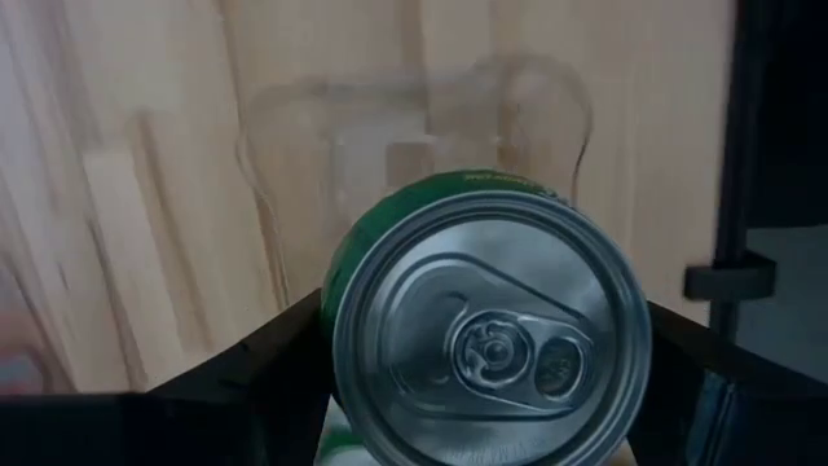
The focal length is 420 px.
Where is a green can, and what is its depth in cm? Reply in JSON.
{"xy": [487, 317], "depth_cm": 7.9}
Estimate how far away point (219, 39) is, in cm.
29.3
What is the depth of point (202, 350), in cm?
35.8
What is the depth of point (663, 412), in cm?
7.4
